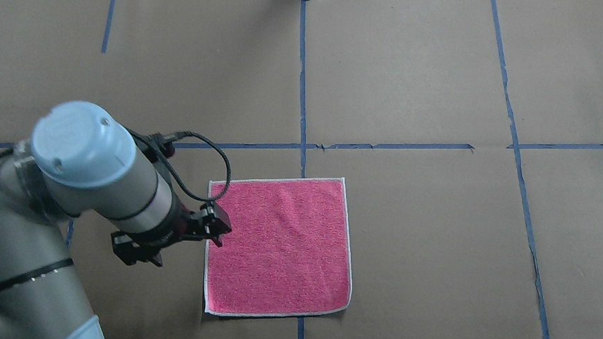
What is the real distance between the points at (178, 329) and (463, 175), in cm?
56.5
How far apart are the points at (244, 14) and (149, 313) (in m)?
0.628
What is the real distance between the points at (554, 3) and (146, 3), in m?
0.864
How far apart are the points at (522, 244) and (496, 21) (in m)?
0.482
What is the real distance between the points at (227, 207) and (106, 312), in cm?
26.0
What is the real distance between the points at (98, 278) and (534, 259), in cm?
73.8
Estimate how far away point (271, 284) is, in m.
0.802
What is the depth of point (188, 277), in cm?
81.3
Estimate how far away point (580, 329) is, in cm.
78.6
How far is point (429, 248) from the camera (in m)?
0.829
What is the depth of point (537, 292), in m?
0.802
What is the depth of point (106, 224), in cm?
84.1
